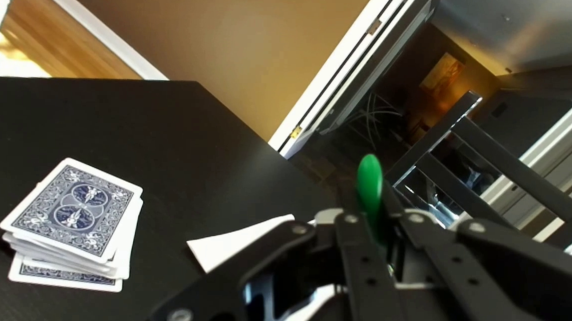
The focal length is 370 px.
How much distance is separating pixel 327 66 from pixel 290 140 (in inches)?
23.08

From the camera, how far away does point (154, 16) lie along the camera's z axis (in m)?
2.48

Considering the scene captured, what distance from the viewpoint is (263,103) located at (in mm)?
2410

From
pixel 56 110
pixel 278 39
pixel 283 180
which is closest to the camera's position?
pixel 56 110

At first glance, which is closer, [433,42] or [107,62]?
[107,62]

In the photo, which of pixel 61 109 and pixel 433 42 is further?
pixel 433 42

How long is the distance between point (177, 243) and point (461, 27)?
16.426 feet

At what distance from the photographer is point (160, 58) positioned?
2551mm

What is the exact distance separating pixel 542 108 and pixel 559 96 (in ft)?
0.59

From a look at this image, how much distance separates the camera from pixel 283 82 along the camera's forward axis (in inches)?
91.43

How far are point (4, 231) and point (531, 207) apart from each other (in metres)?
3.40

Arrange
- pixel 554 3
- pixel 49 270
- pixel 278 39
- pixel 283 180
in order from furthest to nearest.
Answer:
pixel 554 3 → pixel 278 39 → pixel 283 180 → pixel 49 270

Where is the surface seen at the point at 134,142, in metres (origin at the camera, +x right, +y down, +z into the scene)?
(-0.163, -0.020, 0.402)

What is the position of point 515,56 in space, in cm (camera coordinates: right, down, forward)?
(270.9, -123.6, 426.0)

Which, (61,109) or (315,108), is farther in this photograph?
(315,108)

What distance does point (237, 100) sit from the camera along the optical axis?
8.066 feet

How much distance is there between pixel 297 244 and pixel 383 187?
57 millimetres

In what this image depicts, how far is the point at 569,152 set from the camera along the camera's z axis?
105.28 inches

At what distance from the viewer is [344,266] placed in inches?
3.71

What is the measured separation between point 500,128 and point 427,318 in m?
4.92

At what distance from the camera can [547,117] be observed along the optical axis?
3611mm

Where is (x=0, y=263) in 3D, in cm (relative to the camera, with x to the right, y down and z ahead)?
(-16.8, 6.1, 22.3)

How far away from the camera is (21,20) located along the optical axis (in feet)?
7.08
